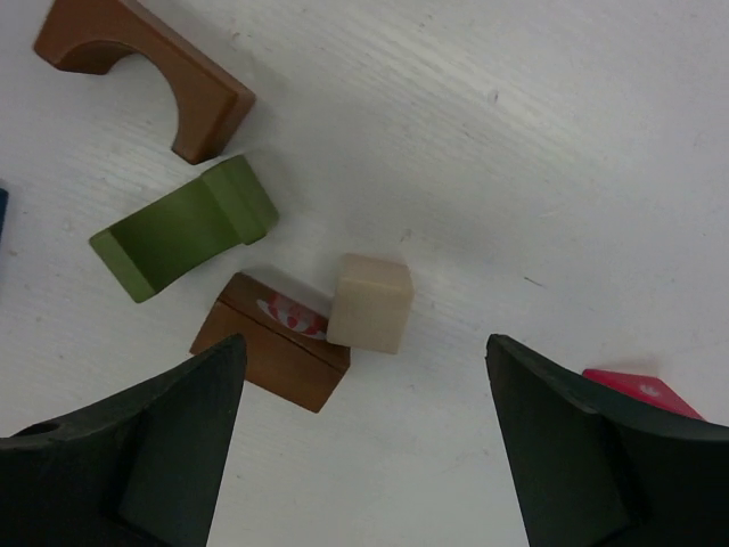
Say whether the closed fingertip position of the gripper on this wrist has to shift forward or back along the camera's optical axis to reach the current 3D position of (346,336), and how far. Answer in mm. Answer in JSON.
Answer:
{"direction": "forward", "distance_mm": 27}

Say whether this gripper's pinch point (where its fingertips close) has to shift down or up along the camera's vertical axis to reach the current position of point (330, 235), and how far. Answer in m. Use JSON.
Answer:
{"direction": "up", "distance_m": 0.037}

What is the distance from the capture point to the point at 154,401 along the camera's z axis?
0.088 meters

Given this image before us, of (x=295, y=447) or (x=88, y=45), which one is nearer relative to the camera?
(x=88, y=45)

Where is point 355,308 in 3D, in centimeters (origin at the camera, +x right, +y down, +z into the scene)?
(-0.7, 1.1, 17.2)

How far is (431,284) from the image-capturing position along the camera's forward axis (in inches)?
7.93

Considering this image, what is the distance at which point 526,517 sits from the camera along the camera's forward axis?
114mm

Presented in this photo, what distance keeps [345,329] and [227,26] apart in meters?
0.120

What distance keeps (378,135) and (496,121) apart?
47 mm

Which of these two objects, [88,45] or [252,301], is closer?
[88,45]

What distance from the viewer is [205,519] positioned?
112 mm

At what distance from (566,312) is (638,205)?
56 mm

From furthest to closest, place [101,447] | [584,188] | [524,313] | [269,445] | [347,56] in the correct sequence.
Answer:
1. [269,445]
2. [524,313]
3. [584,188]
4. [347,56]
5. [101,447]

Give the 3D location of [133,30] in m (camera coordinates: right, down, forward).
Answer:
(-0.074, -0.077, 0.137)

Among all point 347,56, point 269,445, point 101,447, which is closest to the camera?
point 101,447

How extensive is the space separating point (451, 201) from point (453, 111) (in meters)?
0.036

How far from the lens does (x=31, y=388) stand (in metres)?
0.214

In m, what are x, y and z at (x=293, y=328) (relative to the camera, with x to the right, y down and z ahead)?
(-0.032, 0.019, 0.180)

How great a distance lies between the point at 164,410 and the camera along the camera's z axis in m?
0.089

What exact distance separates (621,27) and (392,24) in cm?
8.6

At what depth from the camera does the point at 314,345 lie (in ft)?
0.591

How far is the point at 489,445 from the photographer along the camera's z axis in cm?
23.5

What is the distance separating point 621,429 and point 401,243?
0.435 ft

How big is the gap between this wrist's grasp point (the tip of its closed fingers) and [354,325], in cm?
2.6

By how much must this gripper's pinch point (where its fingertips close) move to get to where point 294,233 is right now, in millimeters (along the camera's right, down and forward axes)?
(-32, -38, 41)

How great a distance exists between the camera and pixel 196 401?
0.348 feet

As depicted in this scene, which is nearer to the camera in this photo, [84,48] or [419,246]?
[84,48]
